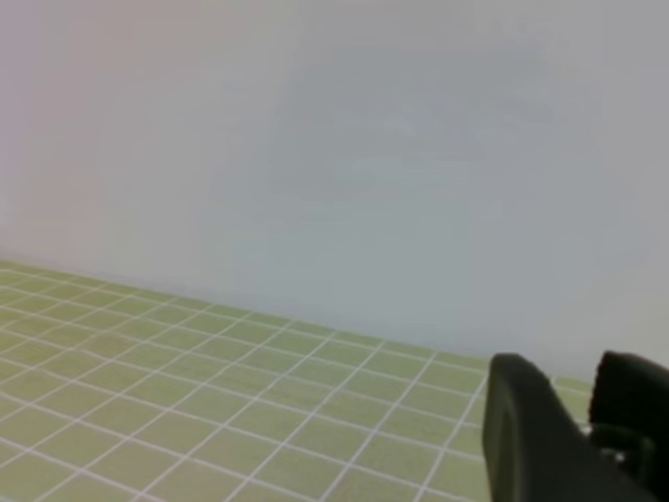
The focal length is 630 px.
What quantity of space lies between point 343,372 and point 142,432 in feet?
0.53

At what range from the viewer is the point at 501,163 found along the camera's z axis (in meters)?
0.49

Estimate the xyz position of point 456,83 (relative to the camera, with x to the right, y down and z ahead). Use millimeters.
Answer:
(100, -140, 484)

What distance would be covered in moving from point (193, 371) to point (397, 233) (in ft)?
0.67

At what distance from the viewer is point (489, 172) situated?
19.44 inches

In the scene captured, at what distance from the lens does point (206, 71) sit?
57.8 centimetres

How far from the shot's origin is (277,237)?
599 mm

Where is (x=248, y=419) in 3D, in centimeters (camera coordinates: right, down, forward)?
(-5.2, 10.5, 44.0)

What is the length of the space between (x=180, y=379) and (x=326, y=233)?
0.18m

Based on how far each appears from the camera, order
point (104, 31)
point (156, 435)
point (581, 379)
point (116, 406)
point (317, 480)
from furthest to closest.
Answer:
point (104, 31)
point (581, 379)
point (116, 406)
point (156, 435)
point (317, 480)

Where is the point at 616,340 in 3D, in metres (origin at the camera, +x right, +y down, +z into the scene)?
(0.224, 0.055, 0.492)

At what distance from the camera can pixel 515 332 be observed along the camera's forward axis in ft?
1.72

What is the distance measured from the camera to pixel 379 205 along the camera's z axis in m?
0.54

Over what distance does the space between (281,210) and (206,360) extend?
0.15 m

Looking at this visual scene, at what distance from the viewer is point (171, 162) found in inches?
24.73

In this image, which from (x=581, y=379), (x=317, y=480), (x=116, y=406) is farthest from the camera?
(x=581, y=379)

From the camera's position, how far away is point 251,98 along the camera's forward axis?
56.6 cm

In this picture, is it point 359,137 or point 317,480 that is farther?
point 359,137

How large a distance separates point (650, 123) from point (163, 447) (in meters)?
0.39

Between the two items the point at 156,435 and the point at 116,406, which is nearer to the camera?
the point at 156,435

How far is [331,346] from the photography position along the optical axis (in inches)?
21.72

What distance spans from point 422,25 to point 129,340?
1.175 ft

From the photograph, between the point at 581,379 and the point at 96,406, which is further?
the point at 581,379
